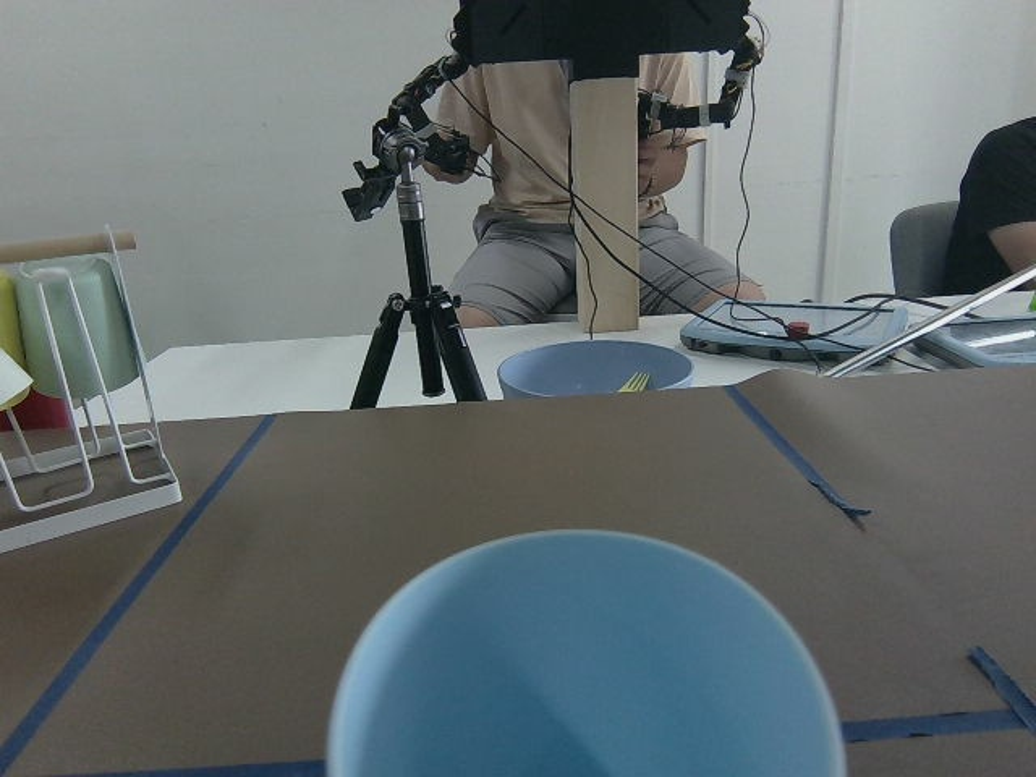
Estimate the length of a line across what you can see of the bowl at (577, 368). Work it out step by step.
Real size ≈ 19.6 cm
Edge pixels: (497, 372), (689, 361)
Size in pixels = √((689 − 497)² + (372 − 361)²) = 192 px
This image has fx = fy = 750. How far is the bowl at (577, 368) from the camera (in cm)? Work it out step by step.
Depth = focal length × real size ÷ size in pixels = 750 × 19.6 ÷ 192 = 76.6 cm
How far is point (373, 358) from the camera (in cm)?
70.1
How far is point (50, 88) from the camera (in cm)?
220.8
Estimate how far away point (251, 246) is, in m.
2.403
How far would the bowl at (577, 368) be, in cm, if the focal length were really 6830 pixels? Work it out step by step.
Depth = focal length × real size ÷ size in pixels = 6830 × 19.6 ÷ 192 = 697.2 cm
